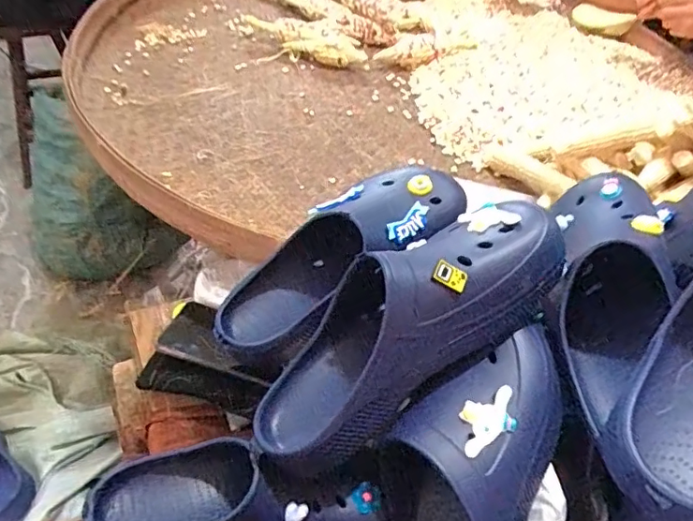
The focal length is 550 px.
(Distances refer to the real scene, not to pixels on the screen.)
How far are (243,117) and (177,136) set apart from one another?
0.121 m

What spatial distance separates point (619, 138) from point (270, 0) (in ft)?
3.201

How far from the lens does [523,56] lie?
1.155 metres

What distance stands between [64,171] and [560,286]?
143.4 cm

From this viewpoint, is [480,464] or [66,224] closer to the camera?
[480,464]

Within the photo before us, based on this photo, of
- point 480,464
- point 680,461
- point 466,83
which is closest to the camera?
point 680,461

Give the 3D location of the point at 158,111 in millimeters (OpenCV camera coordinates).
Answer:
(-324, -256, 942)

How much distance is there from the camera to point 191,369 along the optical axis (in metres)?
0.552

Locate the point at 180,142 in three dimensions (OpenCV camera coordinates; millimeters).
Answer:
(-265, -187, 871)

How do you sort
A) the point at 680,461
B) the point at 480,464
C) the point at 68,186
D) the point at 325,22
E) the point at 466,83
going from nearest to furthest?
the point at 680,461, the point at 480,464, the point at 466,83, the point at 325,22, the point at 68,186

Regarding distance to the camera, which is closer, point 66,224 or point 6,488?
point 6,488

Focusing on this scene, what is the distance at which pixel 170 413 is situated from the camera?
1.880 ft

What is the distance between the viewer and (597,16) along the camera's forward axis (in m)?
1.317

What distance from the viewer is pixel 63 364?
3.747 feet

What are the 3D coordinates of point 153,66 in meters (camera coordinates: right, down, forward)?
(-0.374, -0.376, 1.058)

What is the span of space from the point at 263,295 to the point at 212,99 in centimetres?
57.6

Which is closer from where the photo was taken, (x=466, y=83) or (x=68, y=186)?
(x=466, y=83)

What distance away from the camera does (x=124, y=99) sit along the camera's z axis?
0.960m

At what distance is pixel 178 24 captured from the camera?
46.91 inches

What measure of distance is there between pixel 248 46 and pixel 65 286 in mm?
958

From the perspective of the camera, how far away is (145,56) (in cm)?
108.8

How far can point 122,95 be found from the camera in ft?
3.165

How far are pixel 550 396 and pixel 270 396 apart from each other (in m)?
0.228
